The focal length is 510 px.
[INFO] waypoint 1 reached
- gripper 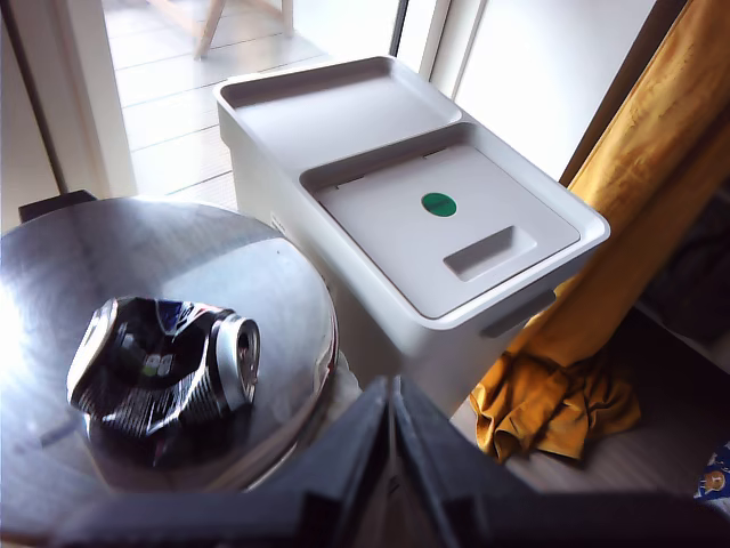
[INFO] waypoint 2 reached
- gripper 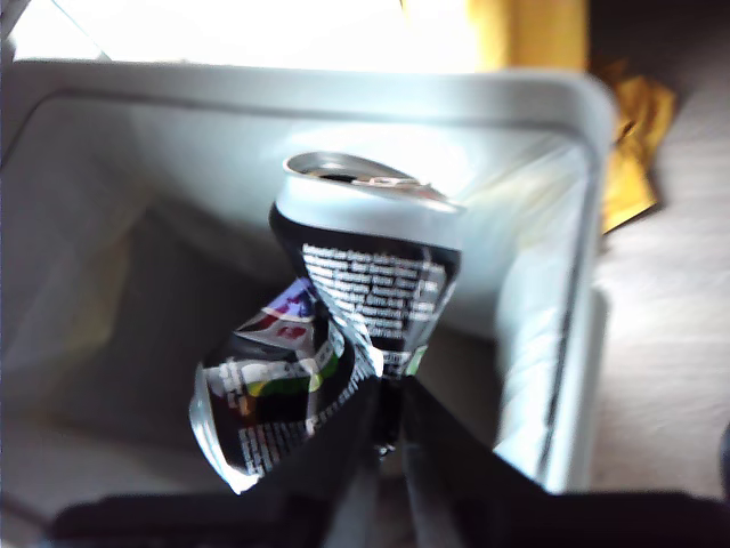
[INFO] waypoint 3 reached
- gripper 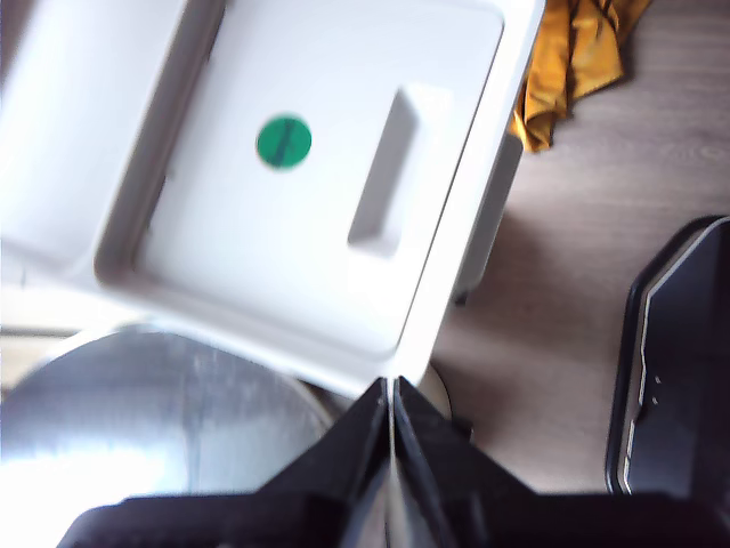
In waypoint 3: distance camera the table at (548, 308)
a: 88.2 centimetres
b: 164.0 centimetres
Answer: a
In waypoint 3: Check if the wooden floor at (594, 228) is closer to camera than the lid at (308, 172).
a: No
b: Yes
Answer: a
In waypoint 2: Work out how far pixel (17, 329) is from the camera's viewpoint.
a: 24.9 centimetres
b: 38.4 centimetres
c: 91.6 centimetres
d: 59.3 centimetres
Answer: a
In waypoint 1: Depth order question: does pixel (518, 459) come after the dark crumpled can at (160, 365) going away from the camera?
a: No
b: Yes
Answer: b
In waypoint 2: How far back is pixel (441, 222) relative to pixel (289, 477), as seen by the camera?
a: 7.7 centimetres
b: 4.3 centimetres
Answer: b
